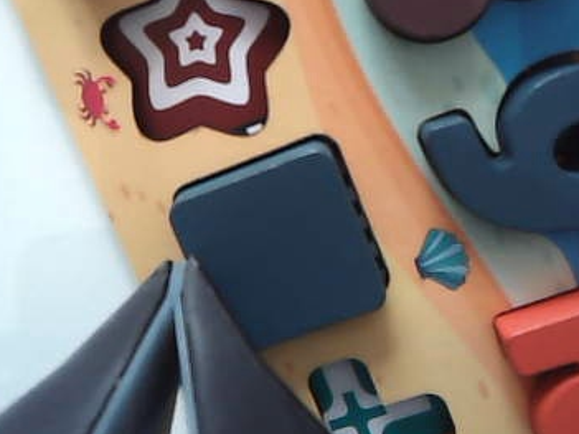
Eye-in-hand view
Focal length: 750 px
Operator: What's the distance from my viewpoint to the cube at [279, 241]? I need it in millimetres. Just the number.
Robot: 136
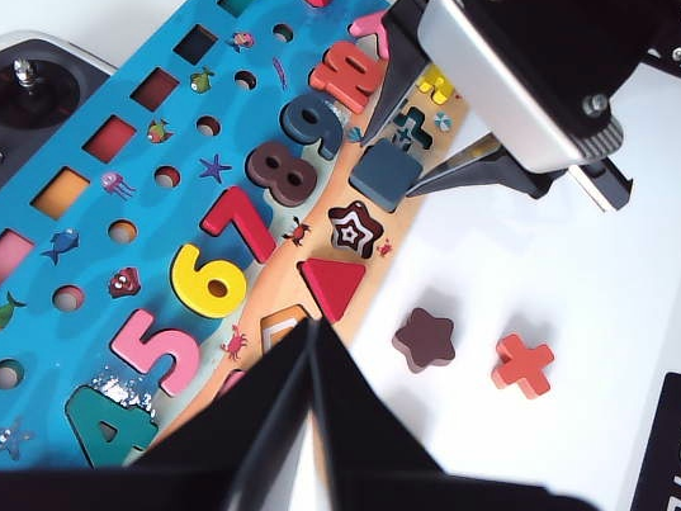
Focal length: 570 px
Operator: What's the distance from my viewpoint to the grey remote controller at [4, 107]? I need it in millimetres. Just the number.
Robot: 284
